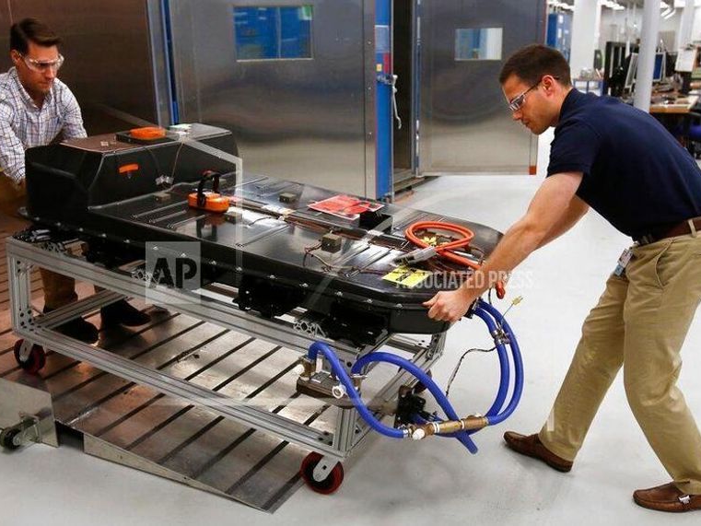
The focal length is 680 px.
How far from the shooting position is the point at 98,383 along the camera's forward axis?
2.66 meters

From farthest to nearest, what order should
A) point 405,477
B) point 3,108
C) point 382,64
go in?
1. point 382,64
2. point 3,108
3. point 405,477

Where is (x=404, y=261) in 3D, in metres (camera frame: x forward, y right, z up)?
(2.01, 0.16, 0.01)

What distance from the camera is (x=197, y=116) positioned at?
12.9 ft

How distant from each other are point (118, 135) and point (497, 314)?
1.56m

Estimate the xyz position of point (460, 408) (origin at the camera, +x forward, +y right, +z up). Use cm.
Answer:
(270, 44, -58)

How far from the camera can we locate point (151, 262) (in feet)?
7.07

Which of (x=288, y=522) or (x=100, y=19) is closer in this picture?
(x=288, y=522)

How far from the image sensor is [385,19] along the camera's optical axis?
200 inches

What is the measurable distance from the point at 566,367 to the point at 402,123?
13.6 feet

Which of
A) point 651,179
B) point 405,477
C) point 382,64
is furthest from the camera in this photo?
point 382,64

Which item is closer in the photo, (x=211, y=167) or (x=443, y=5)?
(x=211, y=167)

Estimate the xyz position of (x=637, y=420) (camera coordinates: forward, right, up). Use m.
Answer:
(2.09, 0.88, -0.48)

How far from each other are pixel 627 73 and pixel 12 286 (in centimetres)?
610

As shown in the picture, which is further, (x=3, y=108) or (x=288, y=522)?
(x=3, y=108)

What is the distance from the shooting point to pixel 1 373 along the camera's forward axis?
266 cm

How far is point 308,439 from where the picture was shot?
2.06m

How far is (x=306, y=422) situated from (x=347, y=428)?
15.9 inches

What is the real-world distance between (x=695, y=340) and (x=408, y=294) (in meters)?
2.11

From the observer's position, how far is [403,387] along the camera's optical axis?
6.94 feet

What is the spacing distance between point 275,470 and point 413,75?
14.4ft

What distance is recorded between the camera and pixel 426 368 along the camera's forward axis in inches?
95.3

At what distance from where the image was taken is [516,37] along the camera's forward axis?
5554 mm
